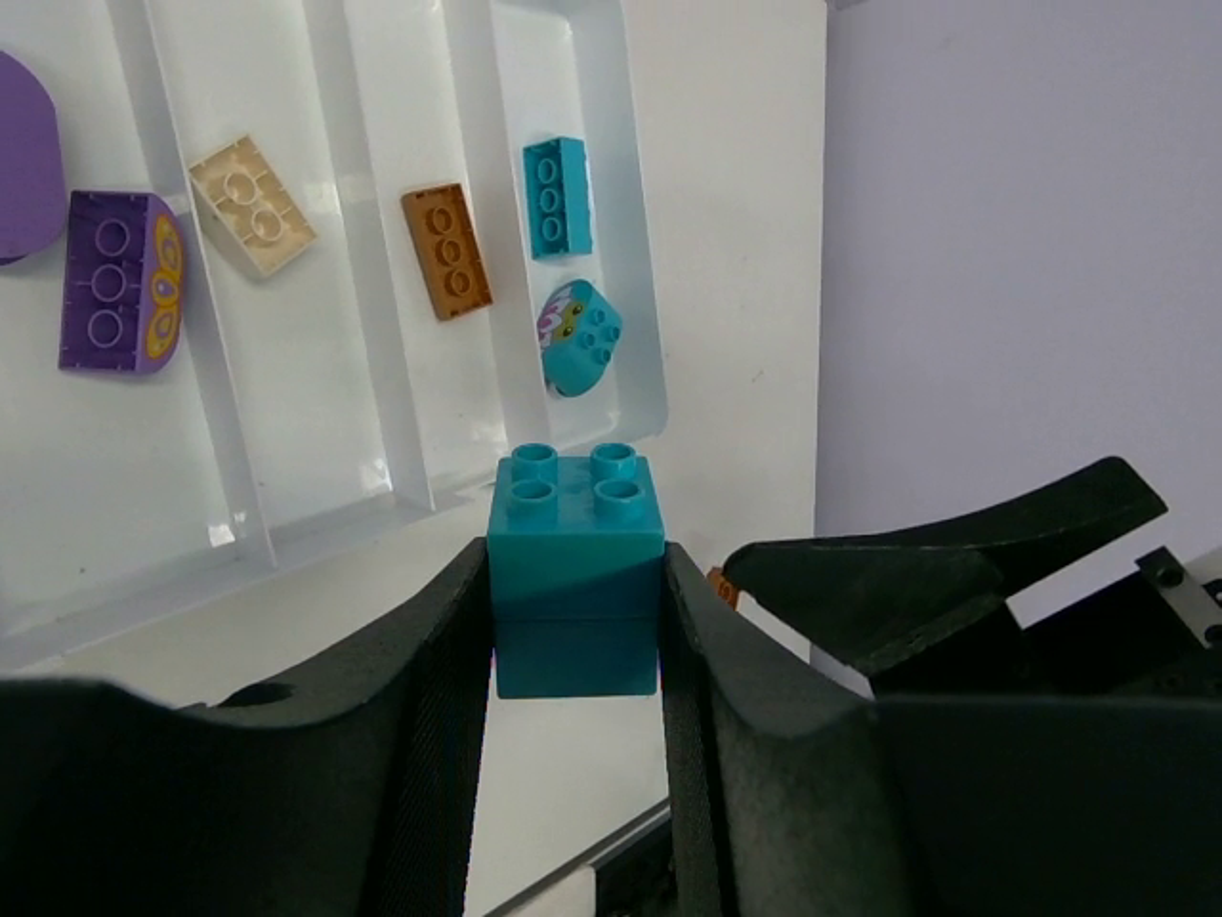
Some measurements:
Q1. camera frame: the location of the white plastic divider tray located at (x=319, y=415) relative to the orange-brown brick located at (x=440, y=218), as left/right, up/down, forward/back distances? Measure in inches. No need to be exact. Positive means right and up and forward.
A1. [-2, -4, -1]

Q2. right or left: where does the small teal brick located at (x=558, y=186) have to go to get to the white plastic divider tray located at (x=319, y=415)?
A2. left

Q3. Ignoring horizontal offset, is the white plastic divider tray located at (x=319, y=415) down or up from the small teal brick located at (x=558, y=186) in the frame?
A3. down

